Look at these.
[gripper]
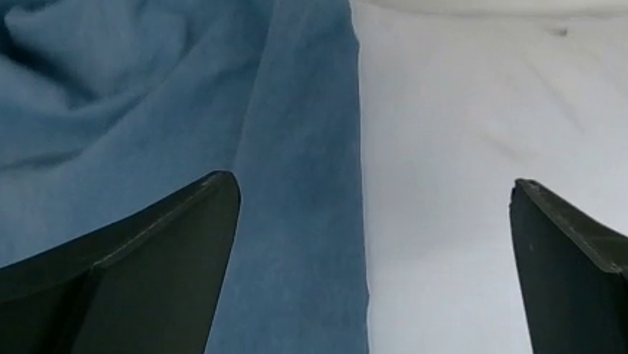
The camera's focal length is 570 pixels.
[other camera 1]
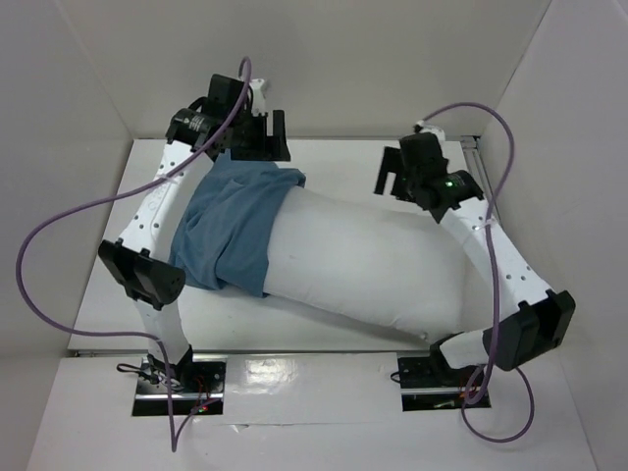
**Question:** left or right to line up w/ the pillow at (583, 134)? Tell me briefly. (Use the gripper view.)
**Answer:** To line up with the pillow at (583, 134), the gripper must shift right.

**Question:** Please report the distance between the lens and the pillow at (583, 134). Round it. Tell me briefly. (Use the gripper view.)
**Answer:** Measured from the camera, the pillow at (583, 134) is 33 centimeters away.

